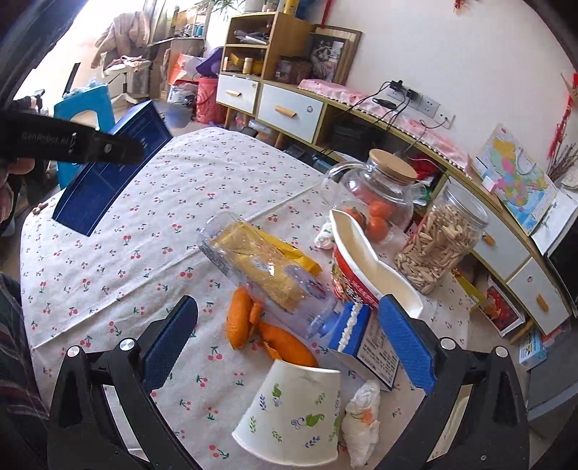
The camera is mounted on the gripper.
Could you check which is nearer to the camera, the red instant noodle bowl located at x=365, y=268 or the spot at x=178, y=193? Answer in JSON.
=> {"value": "red instant noodle bowl located at x=365, y=268"}
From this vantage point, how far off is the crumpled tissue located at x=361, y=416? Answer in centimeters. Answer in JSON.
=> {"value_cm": 14.5}
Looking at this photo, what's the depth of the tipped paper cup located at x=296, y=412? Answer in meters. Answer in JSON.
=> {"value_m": 0.117}
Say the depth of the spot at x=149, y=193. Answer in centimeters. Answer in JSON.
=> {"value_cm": 31.8}
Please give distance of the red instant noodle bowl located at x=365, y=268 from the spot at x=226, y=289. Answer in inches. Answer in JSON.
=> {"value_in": 6.0}
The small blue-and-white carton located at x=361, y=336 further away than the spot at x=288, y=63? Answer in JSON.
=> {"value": false}
